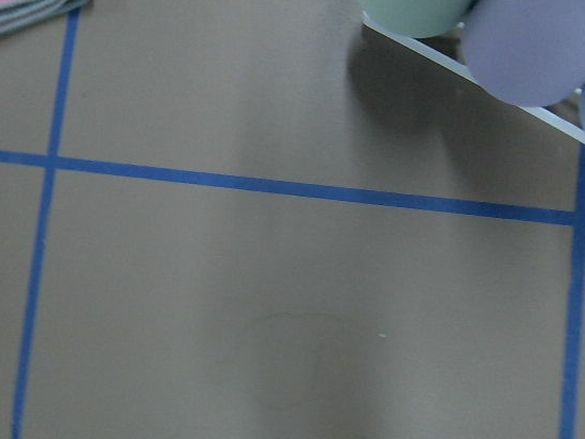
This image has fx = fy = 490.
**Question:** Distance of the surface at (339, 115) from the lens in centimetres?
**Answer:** 38.5

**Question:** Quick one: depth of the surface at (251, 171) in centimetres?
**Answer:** 37.9

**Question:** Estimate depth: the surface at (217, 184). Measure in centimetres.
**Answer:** 38.2

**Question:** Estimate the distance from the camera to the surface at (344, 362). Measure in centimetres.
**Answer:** 36.7

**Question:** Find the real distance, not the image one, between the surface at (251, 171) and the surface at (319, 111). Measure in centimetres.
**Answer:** 7.2

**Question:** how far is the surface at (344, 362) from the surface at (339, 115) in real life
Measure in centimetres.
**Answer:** 19.0

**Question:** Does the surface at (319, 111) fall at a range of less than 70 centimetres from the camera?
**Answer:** Yes.

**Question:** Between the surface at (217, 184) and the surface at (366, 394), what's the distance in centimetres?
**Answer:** 19.4

